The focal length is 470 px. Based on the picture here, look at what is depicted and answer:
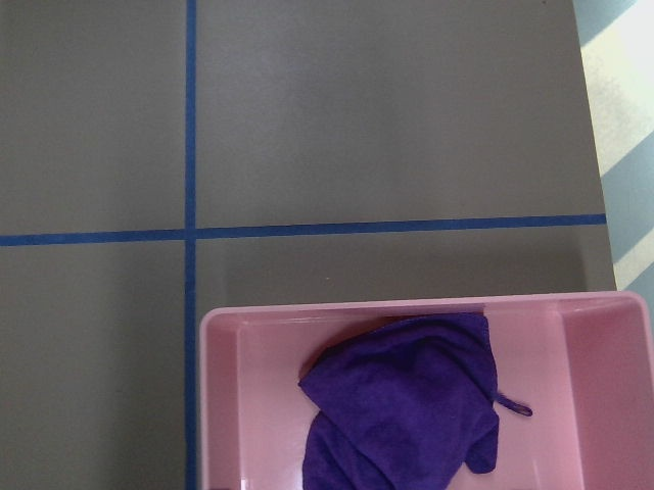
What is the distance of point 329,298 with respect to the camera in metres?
0.456

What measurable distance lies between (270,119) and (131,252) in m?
0.190

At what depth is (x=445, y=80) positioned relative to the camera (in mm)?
492

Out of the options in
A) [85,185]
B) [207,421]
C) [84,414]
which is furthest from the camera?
[85,185]

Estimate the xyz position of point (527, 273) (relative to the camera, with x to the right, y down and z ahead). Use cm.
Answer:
(19.5, 2.9, 46.2)

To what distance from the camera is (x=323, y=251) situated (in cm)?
46.2

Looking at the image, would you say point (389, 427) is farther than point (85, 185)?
No

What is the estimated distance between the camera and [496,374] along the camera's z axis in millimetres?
409

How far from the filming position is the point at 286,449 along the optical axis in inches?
16.71

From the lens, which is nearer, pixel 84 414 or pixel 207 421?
pixel 207 421

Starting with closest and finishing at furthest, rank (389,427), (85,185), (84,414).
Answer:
(389,427) < (84,414) < (85,185)

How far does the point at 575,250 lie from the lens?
467 millimetres

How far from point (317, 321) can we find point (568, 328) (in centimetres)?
23.6

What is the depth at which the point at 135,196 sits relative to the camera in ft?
1.529

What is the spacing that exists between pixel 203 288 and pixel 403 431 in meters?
0.222

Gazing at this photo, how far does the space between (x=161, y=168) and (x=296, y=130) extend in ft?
0.460

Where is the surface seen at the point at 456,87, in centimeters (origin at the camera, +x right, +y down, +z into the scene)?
(13.3, -16.3, 49.1)

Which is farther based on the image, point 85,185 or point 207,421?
point 85,185

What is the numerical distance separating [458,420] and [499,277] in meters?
0.150

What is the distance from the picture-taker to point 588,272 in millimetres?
463

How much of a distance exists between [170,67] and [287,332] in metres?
0.296

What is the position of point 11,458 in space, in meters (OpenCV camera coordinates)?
(-0.287, 0.195, 0.425)

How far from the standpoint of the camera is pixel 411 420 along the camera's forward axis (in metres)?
0.379
